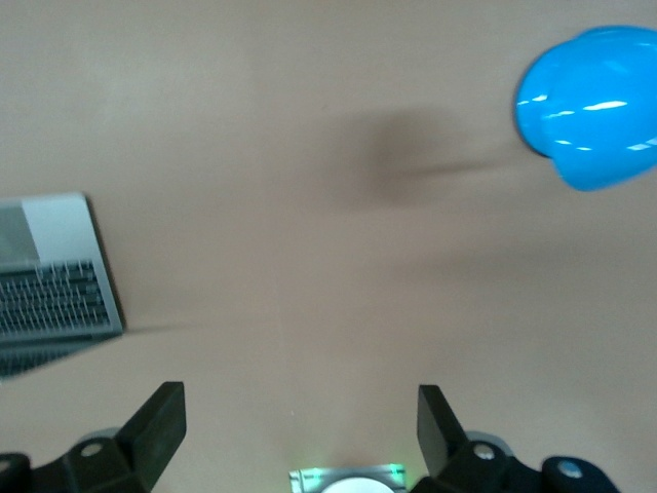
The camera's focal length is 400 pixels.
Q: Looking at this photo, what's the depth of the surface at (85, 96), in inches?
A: 19.3in
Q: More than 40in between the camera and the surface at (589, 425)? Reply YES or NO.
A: NO
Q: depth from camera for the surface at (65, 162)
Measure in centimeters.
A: 51.3cm
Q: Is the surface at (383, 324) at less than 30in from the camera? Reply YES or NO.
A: YES
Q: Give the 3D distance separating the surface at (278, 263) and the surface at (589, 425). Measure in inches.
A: 22.7in
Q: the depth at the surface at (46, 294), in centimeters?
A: 56.0cm
